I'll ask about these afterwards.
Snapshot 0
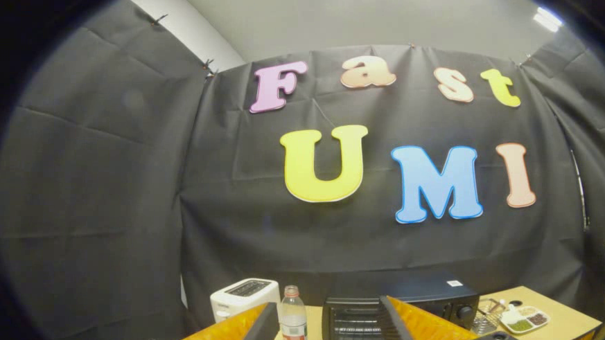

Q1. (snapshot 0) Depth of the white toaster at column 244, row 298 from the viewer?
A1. Approximately 0.461 m

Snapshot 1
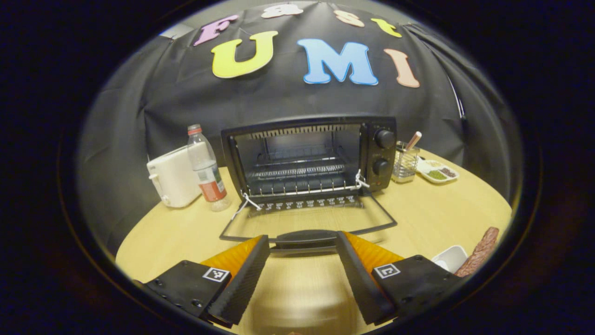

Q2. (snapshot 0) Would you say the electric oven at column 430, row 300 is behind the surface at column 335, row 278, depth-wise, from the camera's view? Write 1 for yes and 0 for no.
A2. 0

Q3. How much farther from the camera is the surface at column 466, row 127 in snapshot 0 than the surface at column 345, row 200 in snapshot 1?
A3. 0.420 m

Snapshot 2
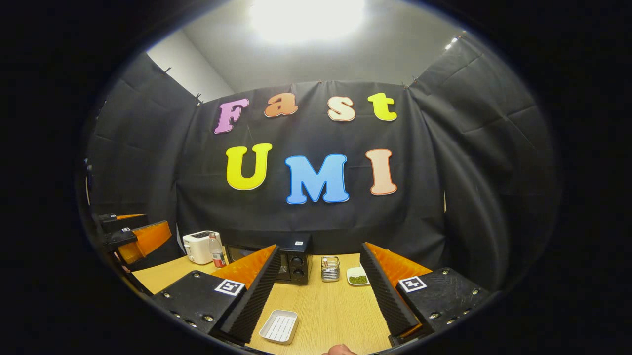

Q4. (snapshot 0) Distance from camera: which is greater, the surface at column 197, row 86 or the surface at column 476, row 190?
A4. The surface at column 197, row 86

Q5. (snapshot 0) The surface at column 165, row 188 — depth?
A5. Approximately 0.817 m

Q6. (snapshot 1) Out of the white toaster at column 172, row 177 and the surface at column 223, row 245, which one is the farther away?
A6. The white toaster at column 172, row 177

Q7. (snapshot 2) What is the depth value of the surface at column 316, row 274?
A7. Approximately 0.576 m

